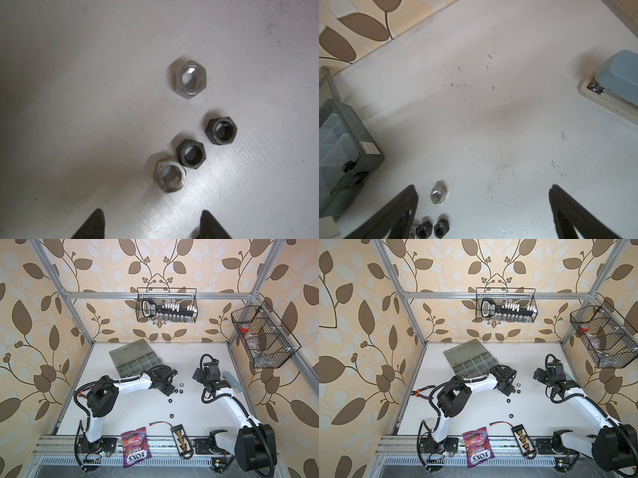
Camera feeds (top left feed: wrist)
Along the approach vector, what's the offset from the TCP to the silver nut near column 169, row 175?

Approximately 3.3 centimetres.

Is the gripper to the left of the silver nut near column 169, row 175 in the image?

Yes.

